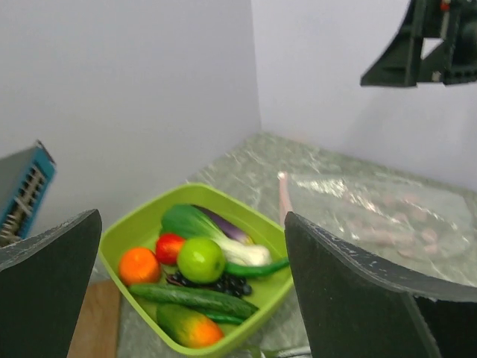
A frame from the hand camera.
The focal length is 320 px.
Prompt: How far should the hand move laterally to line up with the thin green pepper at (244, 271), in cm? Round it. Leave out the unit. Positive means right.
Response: 7

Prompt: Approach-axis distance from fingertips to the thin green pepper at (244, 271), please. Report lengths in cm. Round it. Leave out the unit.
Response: 15

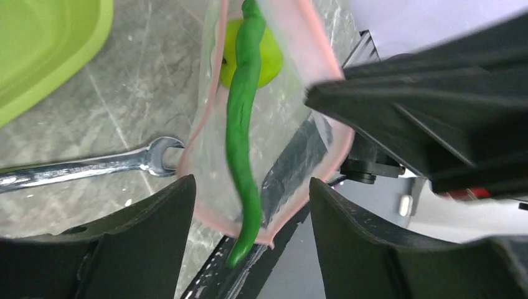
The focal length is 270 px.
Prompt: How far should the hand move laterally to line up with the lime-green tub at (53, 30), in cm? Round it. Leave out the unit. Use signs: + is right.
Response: -17

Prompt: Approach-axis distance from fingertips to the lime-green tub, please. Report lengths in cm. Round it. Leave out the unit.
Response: 14

